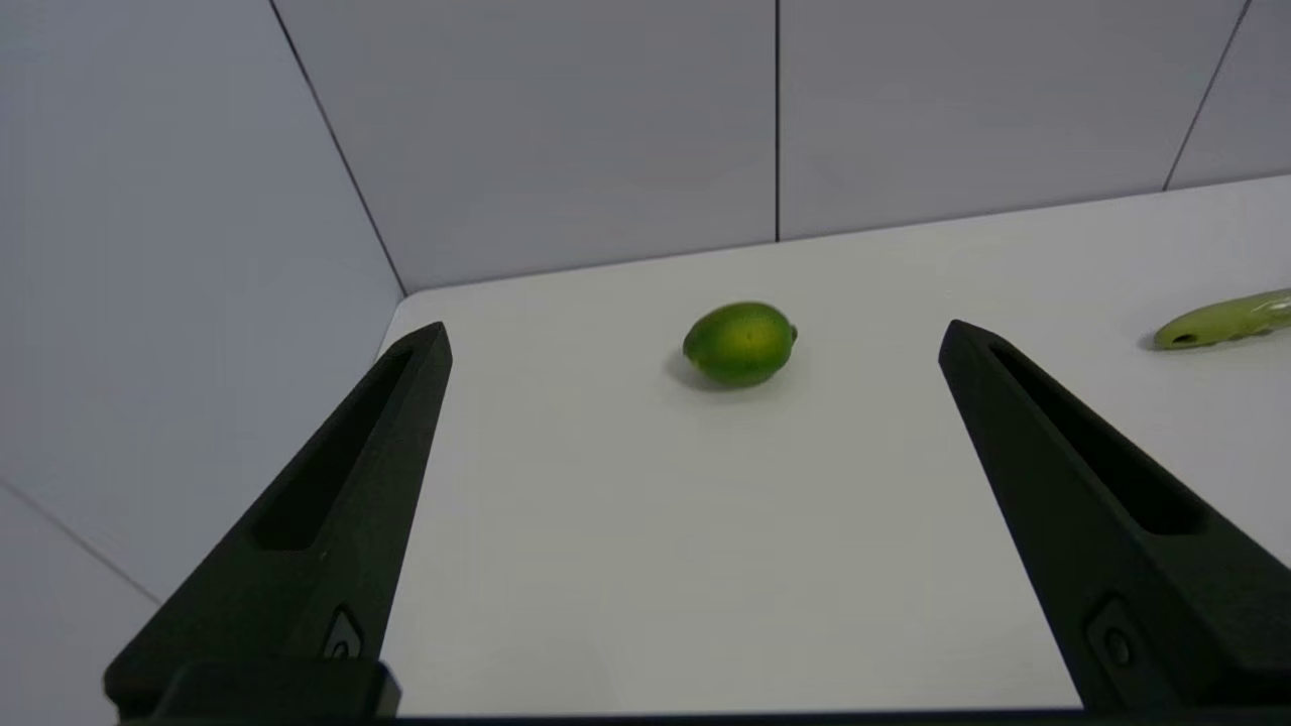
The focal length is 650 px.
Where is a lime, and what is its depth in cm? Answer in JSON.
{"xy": [737, 344], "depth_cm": 49.6}
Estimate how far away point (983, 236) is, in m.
0.655
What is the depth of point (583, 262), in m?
0.698
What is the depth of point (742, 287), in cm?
64.2
